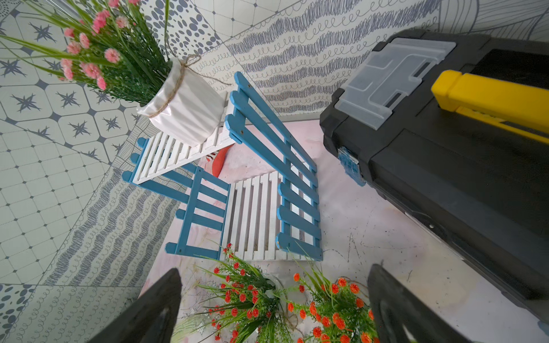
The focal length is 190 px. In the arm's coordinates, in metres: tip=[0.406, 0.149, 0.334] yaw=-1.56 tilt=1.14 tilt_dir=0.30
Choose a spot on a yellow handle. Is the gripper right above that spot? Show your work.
Yellow handle: pixel (496, 105)
Going straight down, the gripper lands at: (355, 295)
Gap right in the picture: about 0.152 m
Gap up in the picture: about 0.113 m
Picture right, in the arm's axes = (cos(yaw), sin(yaw)) = (cos(-1.56), sin(-1.56)) = (0.011, -1.000)
Picture up, in the arm's axes = (-sin(yaw), cos(yaw)) = (1.000, 0.011)
Move = gap right * picture right + gap up * picture up = 0.152 * (0.011, -1.000) + 0.113 * (1.000, 0.011) = (0.115, -0.151) m
Goal = tip + move = (0.406, 0.149) + (0.115, -0.151) = (0.521, -0.002) m
Length of the move = sqrt(0.115^2 + (-0.151)^2) = 0.190 m
Lined up (within 0.02 m)? 0.190 >= 0.02, so no
